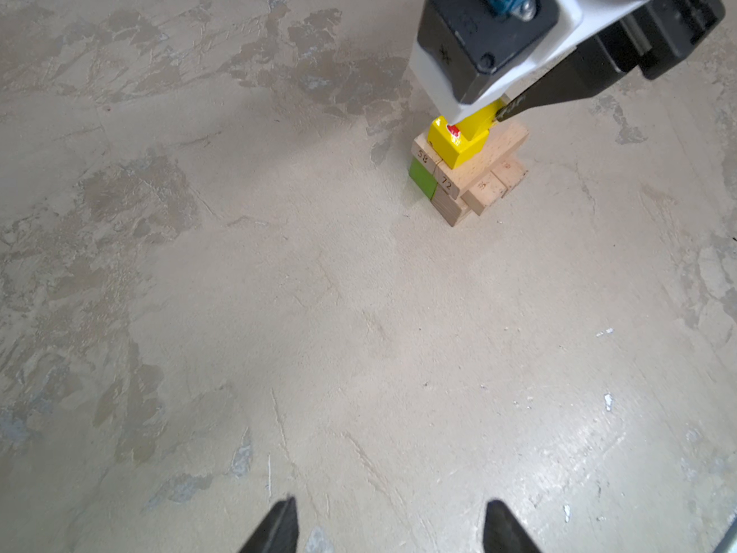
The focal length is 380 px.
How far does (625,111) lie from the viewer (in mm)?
357

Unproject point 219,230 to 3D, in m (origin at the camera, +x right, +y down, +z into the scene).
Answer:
(-0.115, -0.034, 0.304)

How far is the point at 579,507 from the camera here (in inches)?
10.01

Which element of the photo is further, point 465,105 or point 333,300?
point 333,300

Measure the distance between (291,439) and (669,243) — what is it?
13.73 inches

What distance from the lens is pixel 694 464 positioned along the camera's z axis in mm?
265

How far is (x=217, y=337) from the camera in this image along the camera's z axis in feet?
0.917

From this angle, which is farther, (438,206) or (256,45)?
(256,45)

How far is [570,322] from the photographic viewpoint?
0.292 m

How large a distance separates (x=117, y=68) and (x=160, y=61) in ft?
0.117

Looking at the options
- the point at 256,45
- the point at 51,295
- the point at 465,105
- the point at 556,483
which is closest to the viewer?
the point at 465,105

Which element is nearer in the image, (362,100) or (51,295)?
(51,295)

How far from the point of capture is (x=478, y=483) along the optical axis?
0.257m

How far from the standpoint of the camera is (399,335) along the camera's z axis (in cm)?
28.5

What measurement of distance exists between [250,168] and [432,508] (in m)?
0.277

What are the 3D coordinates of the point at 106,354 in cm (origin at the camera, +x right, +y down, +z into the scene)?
(-18.0, 5.0, 27.4)

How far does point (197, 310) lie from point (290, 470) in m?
0.124

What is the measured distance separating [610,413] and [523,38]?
10.52 inches

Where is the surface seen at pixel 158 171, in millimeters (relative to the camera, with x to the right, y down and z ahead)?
(-169, -80, 316)

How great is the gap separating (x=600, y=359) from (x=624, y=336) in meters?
0.029

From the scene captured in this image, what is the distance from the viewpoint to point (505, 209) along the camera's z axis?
1.048 ft

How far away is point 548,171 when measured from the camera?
1.091 feet

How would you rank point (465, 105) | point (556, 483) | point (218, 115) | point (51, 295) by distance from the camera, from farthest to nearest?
point (218, 115)
point (51, 295)
point (556, 483)
point (465, 105)
